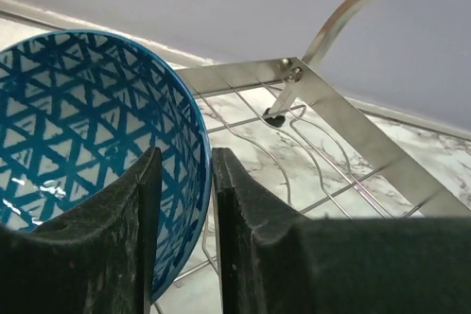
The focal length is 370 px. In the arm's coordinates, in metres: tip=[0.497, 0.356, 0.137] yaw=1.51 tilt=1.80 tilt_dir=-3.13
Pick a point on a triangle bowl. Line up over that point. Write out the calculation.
Triangle bowl: at (42, 133)
Where the gripper would land: (187, 153)
Offset right in the image ≈ -0.063 m
Offset up in the image ≈ 0.025 m
Image right, in the arm's axes = (cos(yaw), sin(yaw)) = (cos(1.51), sin(1.51)) = (0.061, 0.998)
Image up, in the arm's axes = (-sin(yaw), cos(yaw)) = (-0.998, 0.061)
Move = offset right × image right + offset up × image up = -0.063 × (0.061, 0.998) + 0.025 × (-0.998, 0.061) = (-0.029, -0.061) m
New position = tip + move = (0.497, 0.356) + (-0.029, -0.061) = (0.468, 0.295) m
Distance to move = √((-0.029)² + (-0.061)²) = 0.068 m
Lined up already (within 0.02 m)? 0.068 ≥ 0.02, so no
